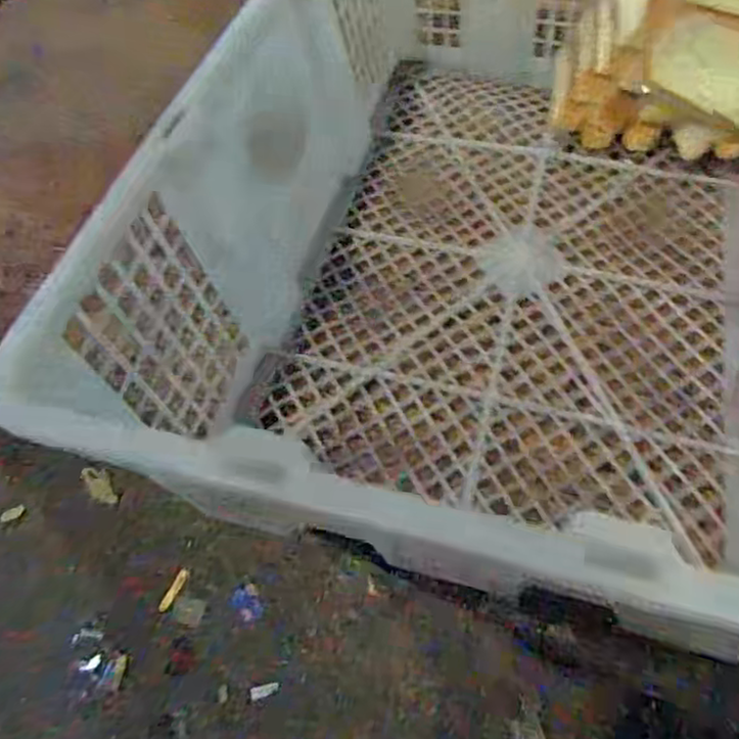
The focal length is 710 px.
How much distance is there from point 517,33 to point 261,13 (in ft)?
0.823

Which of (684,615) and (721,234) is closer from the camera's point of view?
(684,615)

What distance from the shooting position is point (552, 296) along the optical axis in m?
0.450

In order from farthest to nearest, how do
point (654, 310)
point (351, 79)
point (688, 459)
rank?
1. point (351, 79)
2. point (654, 310)
3. point (688, 459)

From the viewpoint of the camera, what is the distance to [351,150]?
1.685 ft

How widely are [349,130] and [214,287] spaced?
0.626 ft

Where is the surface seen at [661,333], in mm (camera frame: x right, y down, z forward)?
(182, -22, 432)

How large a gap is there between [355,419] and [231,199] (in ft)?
0.481

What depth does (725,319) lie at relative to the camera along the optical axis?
0.424 meters

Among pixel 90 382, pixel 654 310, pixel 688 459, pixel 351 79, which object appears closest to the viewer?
pixel 90 382

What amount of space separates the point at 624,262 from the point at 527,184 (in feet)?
0.298

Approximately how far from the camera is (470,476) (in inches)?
15.89

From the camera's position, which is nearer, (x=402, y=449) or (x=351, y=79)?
(x=402, y=449)

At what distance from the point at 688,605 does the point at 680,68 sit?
0.224 meters

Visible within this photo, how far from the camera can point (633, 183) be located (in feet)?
1.608

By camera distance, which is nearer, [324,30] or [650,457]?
[650,457]

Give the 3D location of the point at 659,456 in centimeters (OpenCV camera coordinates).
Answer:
(15.9, 4.7, 39.3)

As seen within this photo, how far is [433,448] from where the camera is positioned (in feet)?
1.366

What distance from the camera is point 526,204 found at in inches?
19.10

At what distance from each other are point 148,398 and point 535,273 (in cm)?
25.0

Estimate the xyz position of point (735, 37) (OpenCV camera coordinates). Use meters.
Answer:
(0.122, -0.109, 0.213)

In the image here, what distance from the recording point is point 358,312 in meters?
0.466

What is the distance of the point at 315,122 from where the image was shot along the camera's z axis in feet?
1.516
